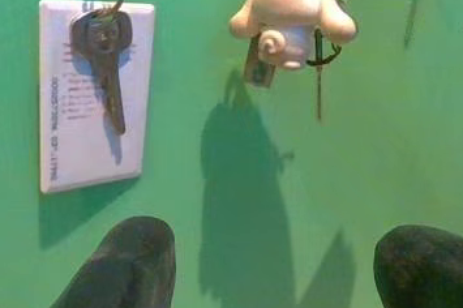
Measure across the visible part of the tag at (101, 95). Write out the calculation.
Actual size ~ 4.7 cm
Endpoints: (39, 95), (148, 95)
Size in the image = 148 - 39 = 109 px
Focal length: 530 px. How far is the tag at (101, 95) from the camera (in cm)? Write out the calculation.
Depth = focal length * actual size / size in the image = 530 * 4.7 / 109 = 22.9 cm
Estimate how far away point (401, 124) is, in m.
0.336
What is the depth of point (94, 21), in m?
0.210
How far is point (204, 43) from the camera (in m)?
0.244
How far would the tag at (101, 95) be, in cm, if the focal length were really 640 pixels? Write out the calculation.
Depth = focal length * actual size / size in the image = 640 * 4.7 / 109 = 27.6 cm
